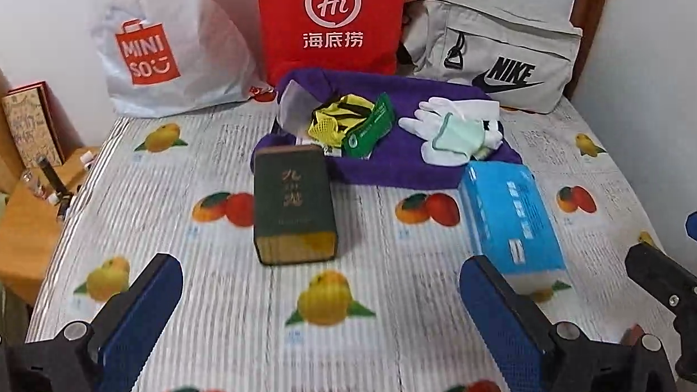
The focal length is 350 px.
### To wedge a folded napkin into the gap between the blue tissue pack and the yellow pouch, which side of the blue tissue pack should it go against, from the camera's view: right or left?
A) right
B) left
B)

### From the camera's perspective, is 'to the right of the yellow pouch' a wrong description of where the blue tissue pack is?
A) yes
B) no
B)

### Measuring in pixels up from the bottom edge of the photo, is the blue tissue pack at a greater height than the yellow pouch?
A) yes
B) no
B)

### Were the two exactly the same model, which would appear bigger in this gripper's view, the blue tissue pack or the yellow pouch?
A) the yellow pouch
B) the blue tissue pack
B)

